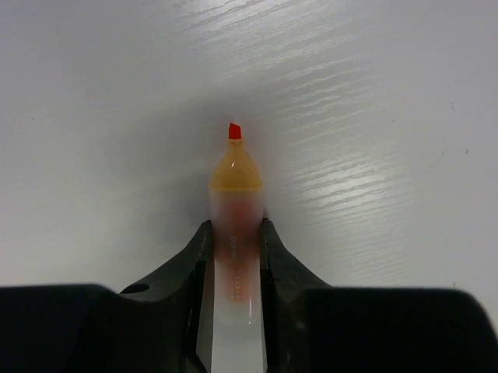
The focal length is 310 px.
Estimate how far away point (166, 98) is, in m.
0.13
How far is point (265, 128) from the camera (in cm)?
13.2
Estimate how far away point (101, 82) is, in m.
0.12
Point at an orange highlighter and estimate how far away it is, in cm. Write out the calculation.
Location: (236, 184)
Endpoints: (211, 224), (260, 223)
Span in the image = sqrt((260 - 211)**2 + (224 - 223)**2) = 49 px
Physical span ~ 2.2 cm
Depth = focal length * physical span / span in the image = 310 * 2.2 / 49 = 13.9 cm
